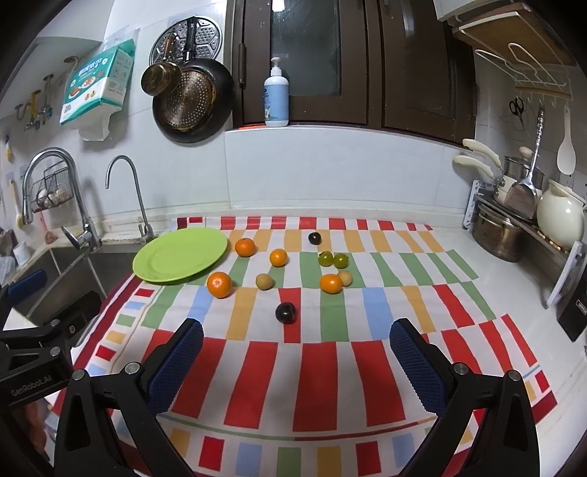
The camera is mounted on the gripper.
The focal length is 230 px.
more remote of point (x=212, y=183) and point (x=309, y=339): point (x=212, y=183)
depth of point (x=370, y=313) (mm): 314
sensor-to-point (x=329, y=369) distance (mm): 237
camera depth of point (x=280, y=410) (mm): 193
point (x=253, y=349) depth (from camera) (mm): 261
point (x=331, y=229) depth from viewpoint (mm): 560
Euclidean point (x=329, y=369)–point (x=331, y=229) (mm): 381
